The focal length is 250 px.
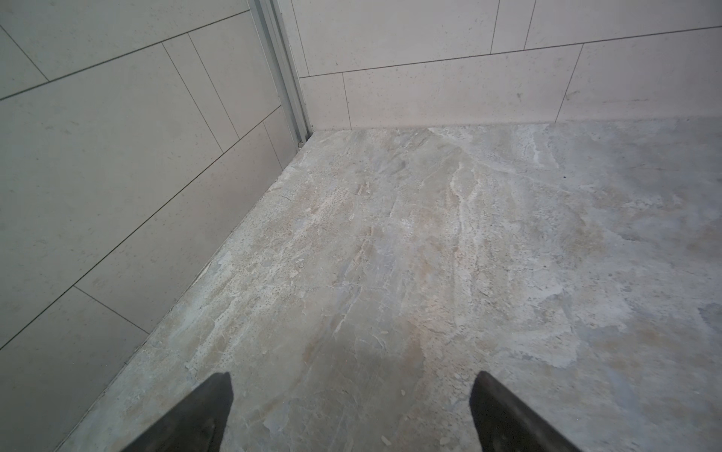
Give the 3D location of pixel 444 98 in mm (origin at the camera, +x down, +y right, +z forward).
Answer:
(-194, 141, 378)

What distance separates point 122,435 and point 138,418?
0.012 m

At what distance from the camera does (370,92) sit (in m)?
0.407

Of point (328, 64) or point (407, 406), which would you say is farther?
point (328, 64)

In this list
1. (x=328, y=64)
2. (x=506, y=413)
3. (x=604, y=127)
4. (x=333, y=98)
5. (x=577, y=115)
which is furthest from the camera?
(x=333, y=98)

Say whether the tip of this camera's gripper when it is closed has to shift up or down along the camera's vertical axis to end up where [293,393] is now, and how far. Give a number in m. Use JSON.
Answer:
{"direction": "down", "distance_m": 0.047}

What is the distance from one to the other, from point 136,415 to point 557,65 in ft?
1.768

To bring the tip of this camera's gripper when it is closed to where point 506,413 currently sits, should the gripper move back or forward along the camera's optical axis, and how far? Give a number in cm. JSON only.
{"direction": "back", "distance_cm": 2.3}

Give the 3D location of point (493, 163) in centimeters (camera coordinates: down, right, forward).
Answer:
(-7.8, 16.2, 28.5)

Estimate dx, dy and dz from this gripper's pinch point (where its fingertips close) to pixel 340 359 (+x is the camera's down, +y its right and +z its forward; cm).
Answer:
(3.0, -0.7, 8.2)

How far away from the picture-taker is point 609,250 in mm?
191

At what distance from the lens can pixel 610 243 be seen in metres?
0.195

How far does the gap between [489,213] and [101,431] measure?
0.346 m

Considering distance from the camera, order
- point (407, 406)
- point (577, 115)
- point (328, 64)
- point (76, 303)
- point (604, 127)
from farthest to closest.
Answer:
1. point (328, 64)
2. point (577, 115)
3. point (604, 127)
4. point (76, 303)
5. point (407, 406)

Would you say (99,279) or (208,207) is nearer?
(99,279)

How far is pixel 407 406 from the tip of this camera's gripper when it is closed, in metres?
0.079

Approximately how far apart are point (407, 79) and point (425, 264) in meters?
0.293

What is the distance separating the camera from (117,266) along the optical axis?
24.7 cm

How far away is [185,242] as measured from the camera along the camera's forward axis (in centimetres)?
30.7

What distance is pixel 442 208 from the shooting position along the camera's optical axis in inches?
9.97

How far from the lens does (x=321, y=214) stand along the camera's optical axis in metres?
0.285

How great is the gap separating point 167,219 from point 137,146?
75 millimetres

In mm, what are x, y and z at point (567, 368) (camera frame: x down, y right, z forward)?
(72, 128, 148)

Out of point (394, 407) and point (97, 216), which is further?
point (97, 216)

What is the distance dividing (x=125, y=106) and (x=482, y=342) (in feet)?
1.175

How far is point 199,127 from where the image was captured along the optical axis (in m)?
0.309

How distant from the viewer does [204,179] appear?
32.1cm
